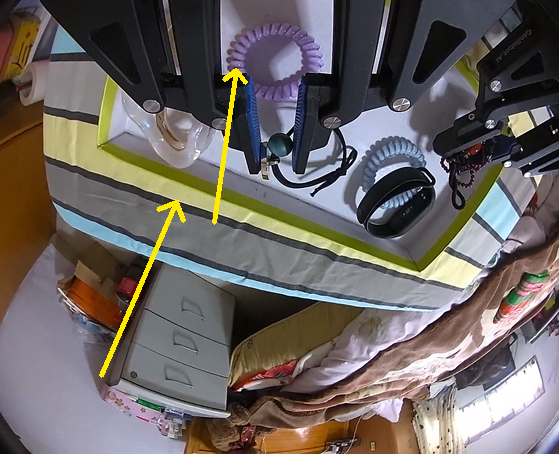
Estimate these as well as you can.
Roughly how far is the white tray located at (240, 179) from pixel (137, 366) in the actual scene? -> Just about 28 inches.
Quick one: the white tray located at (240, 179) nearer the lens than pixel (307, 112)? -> no
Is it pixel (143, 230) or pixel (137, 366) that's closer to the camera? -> Pixel (143, 230) is nearer.
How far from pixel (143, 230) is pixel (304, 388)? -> Somewhere around 29 inches.
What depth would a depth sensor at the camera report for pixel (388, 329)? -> It's roughly 18 inches from the lens.
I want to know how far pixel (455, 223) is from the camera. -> It's 6 inches away.
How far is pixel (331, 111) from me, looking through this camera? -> 3 inches from the camera.
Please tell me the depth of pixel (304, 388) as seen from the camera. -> 24 inches or so.
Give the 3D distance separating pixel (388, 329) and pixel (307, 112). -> Best guess: 21 inches.
